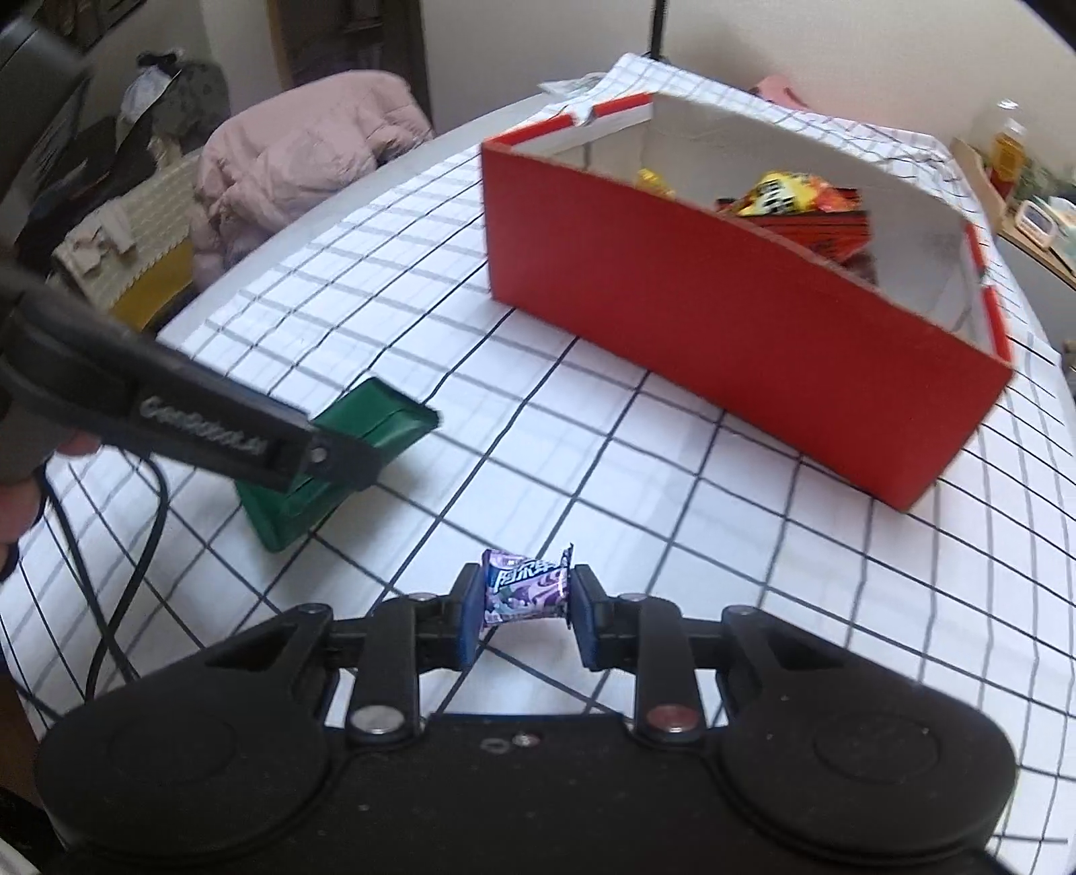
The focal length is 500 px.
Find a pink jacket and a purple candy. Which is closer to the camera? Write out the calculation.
Pink jacket: pixel (304, 144), depth ≈ 79.3 cm
Purple candy: pixel (524, 587), depth ≈ 14.5 cm
Comparison: 14.5 < 79.3
Answer: purple candy
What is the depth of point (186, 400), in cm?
8.9
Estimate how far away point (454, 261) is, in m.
0.348
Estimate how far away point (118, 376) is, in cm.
7.5
